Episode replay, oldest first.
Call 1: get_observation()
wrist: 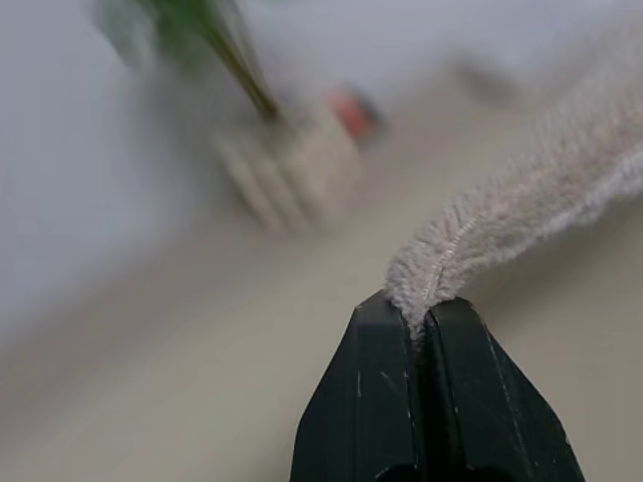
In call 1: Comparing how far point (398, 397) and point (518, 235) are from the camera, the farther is point (518, 235).
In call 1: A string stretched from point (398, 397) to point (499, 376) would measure 14 millimeters.
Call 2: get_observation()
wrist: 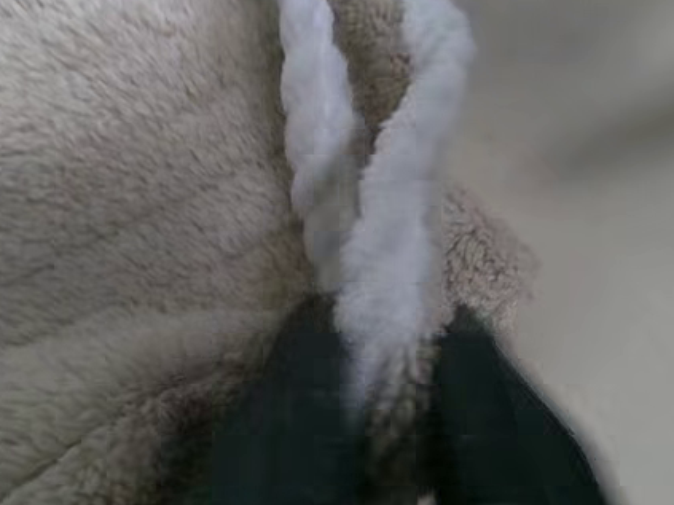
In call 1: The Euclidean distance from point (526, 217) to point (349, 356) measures 45 millimeters.
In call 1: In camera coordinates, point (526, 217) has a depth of 95 millimeters.
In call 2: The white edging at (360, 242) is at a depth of 80 millimeters.
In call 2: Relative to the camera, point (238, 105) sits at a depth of 103 millimeters.
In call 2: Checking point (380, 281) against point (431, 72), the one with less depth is point (380, 281).
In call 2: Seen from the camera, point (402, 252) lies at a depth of 79 millimeters.
